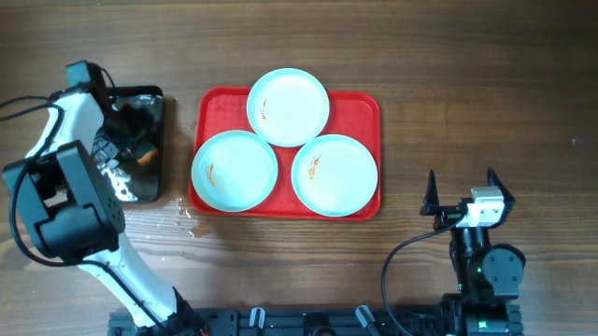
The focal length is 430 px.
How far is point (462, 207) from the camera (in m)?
0.687
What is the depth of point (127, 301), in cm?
61.4
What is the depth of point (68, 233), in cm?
50.1
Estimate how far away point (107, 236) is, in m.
0.520
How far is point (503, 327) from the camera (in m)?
0.626
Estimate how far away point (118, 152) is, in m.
0.840
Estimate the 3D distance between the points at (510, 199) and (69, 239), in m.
0.638
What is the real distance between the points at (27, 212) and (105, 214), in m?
0.085
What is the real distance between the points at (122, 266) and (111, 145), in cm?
35.5
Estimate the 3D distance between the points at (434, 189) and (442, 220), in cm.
5.8
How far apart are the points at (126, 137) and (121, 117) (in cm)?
4.6
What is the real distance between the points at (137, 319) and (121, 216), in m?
0.197
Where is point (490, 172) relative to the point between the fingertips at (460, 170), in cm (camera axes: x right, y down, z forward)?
4.6, 0.3, -1.5
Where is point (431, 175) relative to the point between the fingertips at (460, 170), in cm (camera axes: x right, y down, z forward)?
-5.4, 1.0, -1.1
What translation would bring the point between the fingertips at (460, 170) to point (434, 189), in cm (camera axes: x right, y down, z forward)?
-5.4, 3.1, -3.1
